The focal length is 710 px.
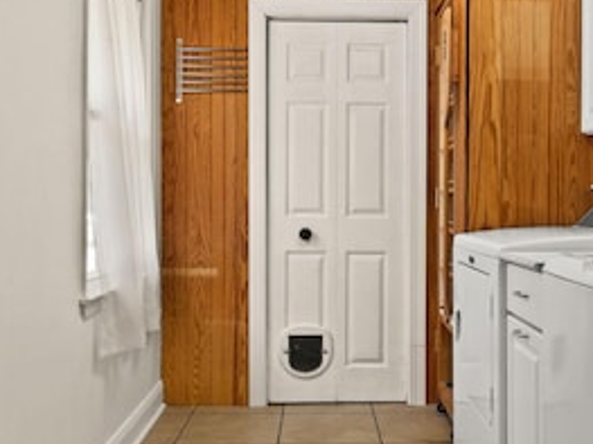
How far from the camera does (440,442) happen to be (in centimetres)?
317

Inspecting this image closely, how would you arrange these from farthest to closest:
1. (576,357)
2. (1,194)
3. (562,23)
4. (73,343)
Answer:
(562,23) → (73,343) → (1,194) → (576,357)

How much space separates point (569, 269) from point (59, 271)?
5.03ft

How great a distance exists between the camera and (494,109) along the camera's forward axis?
2899mm

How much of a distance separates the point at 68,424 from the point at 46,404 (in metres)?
0.23

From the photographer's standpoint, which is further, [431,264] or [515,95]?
[431,264]

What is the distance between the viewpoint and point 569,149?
2.92 meters

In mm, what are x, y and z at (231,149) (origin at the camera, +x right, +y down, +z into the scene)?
(-345, -389, 3806)

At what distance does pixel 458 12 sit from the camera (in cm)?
307

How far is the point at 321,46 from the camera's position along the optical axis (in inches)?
150

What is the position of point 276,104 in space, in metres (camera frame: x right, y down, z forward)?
(-0.10, -0.63, 3.82)

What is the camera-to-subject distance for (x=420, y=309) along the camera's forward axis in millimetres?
3751

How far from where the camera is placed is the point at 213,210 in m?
3.81

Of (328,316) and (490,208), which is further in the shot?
(328,316)

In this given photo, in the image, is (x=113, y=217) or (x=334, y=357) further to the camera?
(x=334, y=357)

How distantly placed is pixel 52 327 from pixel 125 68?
48.1 inches

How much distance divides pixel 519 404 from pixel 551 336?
413 millimetres

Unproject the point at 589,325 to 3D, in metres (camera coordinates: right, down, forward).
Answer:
(0.60, 0.21, 1.44)

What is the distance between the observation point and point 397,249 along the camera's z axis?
3.83m

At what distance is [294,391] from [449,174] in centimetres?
145

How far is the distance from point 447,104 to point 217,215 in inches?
52.7

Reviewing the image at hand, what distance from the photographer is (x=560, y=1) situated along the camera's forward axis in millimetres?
2897

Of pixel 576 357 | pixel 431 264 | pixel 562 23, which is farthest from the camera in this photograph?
pixel 431 264
